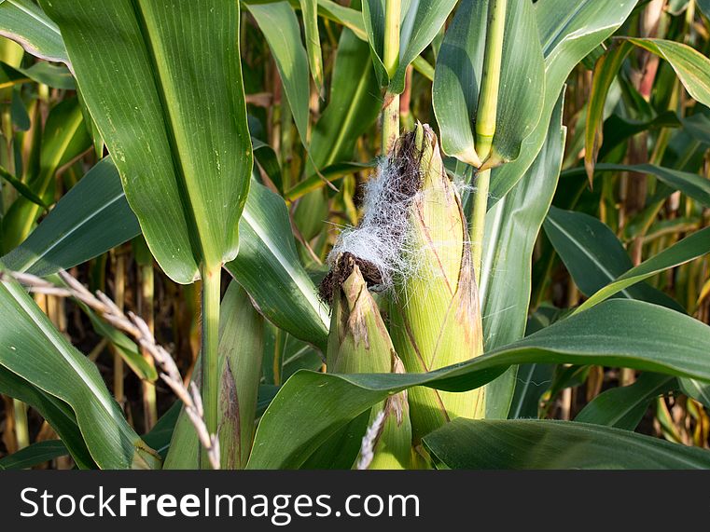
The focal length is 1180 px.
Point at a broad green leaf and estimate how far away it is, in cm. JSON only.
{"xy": [515, 257], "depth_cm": 102.0}
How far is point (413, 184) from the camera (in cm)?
83.0
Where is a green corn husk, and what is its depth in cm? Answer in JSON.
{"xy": [435, 291], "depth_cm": 83.0}
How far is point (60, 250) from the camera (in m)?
1.024
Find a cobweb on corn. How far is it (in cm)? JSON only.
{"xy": [394, 222], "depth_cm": 83.9}
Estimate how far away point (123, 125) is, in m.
0.760
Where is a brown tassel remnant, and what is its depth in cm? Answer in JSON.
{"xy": [345, 272], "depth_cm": 82.3}
